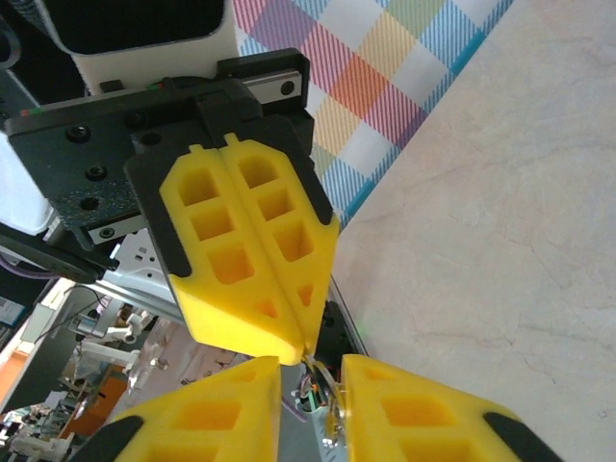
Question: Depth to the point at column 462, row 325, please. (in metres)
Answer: 0.409 m

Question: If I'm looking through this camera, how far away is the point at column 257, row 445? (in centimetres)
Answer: 6.1 cm

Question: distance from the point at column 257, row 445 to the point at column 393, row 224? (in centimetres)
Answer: 58.0 cm

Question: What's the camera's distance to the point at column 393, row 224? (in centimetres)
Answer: 61.7 cm

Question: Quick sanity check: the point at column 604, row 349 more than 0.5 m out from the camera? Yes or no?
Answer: no

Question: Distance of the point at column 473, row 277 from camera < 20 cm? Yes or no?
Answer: no

